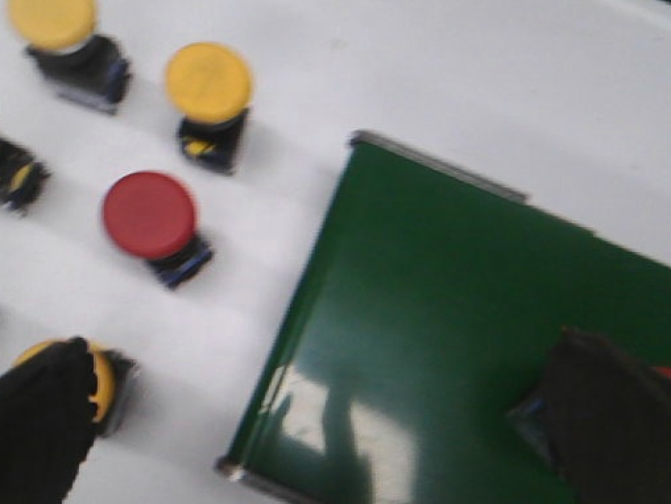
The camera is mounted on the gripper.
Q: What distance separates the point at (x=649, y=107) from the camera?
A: 382 millimetres from the camera.
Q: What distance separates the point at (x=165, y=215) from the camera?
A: 258 millimetres from the camera.
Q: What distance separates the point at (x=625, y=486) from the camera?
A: 84 millimetres from the camera.
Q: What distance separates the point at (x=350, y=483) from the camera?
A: 250 millimetres from the camera.
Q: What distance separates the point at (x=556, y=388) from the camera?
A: 103 millimetres from the camera.
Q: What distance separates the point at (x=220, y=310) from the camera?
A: 325 millimetres from the camera.
